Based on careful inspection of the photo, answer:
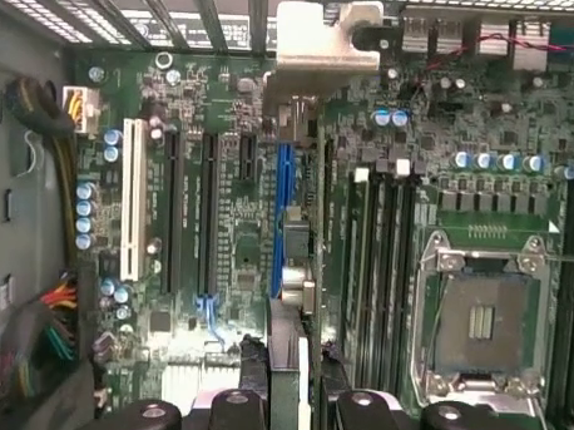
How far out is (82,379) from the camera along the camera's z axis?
24.1 cm

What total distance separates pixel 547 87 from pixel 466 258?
0.345 ft

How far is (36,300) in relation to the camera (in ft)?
0.729

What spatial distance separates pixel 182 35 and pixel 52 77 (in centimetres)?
7.2

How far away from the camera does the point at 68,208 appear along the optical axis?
264 millimetres

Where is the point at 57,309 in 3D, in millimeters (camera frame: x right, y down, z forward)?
(-114, 47, 240)

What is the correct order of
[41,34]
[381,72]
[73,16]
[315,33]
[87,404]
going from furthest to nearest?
1. [381,72]
2. [87,404]
3. [41,34]
4. [73,16]
5. [315,33]

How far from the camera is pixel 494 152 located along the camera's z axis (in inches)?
10.96

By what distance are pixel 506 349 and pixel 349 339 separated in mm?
92

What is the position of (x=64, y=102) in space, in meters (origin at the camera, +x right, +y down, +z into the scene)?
(-0.109, -0.055, 0.236)

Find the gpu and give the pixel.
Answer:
(288, 315)

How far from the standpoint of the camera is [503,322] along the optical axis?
0.286m

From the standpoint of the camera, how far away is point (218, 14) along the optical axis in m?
0.200

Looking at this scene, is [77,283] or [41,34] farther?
[77,283]

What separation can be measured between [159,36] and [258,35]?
0.049m

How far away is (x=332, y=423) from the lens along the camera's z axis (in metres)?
0.110

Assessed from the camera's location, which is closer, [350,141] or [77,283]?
[77,283]

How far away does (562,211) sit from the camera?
0.283 meters

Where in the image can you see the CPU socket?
(481, 320)
